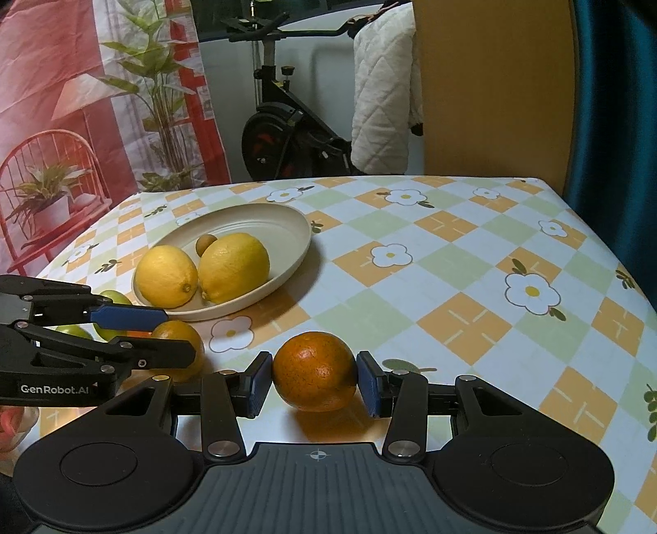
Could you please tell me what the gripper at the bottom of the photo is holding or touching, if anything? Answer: The gripper has an orange between its two jaws.
Could you estimate how far the checkered tablecloth at (451,267) is from the camera (mm)? Answer: 263 mm
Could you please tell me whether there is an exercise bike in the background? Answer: Yes, there is.
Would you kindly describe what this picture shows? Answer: A black robotic gripper has an orange between its jaws over a table with a checked floral cloth, with a plate of yellow fruit and a second robot arm on the left and an exercise bike in the background.
